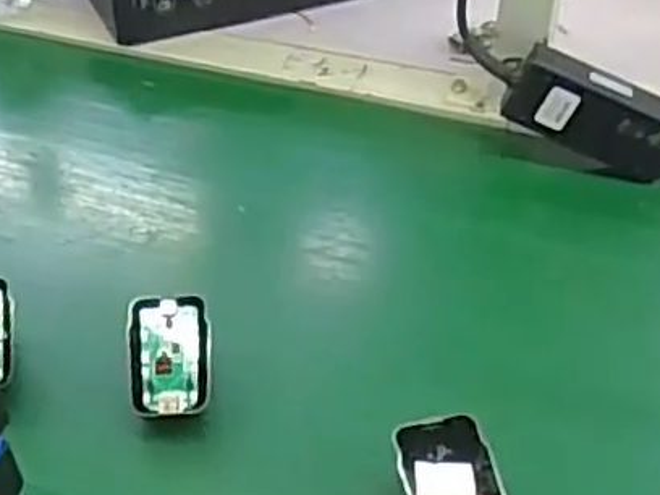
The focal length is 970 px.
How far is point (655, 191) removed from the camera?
0.684 m

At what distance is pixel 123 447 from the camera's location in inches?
20.49

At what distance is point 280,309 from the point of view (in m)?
0.609

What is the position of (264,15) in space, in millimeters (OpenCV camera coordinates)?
(-58, -207, 847)

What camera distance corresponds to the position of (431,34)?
818 millimetres

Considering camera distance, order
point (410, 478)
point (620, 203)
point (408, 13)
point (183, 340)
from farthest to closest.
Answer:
point (408, 13) → point (620, 203) → point (183, 340) → point (410, 478)

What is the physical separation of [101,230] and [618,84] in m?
0.361

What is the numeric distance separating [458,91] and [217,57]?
0.203 metres

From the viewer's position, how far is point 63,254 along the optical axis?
0.621 meters

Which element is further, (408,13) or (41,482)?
(408,13)

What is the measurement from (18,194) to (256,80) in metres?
0.219

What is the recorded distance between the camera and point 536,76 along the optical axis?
657 millimetres

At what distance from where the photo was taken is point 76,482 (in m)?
0.496

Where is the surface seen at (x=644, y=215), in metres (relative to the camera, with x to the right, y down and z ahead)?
(0.217, -0.023, 0.687)

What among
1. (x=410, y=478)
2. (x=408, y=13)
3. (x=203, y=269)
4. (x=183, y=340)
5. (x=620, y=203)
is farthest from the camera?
(x=408, y=13)

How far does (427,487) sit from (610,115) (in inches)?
11.94

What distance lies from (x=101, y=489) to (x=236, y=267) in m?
0.181

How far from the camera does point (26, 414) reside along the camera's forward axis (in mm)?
524

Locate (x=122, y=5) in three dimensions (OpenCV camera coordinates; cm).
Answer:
(-17.2, -20.0, 77.8)

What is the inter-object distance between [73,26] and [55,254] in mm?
326

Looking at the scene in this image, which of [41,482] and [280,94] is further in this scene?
[280,94]

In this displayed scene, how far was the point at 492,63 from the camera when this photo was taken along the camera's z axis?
2.217 ft

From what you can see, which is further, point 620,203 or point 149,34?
point 149,34
